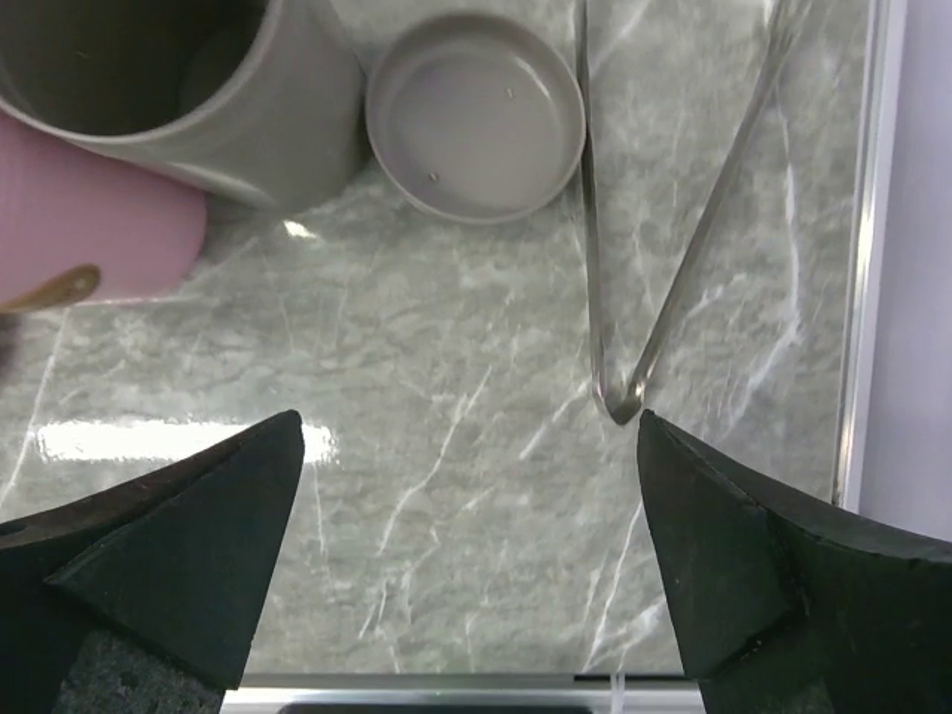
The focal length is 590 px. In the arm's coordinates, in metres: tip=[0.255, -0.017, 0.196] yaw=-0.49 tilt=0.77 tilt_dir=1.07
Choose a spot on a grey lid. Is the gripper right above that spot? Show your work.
Grey lid: pixel (473, 116)
Going straight down, the gripper lands at: (478, 350)
Gap right in the image ≈ -0.003 m
Gap up in the image ≈ 0.130 m
Image right, in the arm's axes = (cos(yaw), sin(yaw)) = (cos(-0.49), sin(-0.49)) = (0.882, -0.471)
Image up, in the arm's axes = (-sin(yaw), cos(yaw)) = (0.471, 0.882)
Move = gap right × image right + gap up × image up = -0.003 × (0.882, -0.471) + 0.130 × (0.471, 0.882) = (0.059, 0.116) m
Goal = tip + move = (0.255, -0.017) + (0.059, 0.116) = (0.314, 0.099) m
Length of the move = √(0.059² + 0.116²) = 0.130 m
Lined up (within 0.02 m)? 0.130 ≥ 0.02, so no
